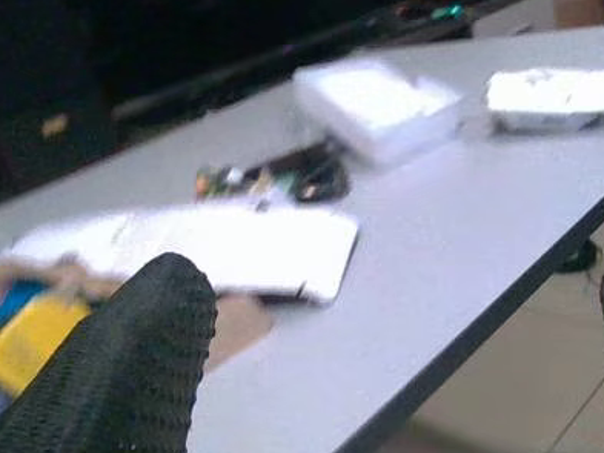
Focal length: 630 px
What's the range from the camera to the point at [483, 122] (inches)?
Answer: 23.3 in.
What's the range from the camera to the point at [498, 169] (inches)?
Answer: 18.9 in.
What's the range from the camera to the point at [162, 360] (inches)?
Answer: 3.1 in.
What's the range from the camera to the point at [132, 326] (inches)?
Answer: 3.0 in.
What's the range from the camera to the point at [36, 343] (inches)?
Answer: 12.9 in.
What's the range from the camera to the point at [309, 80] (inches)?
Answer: 24.1 in.
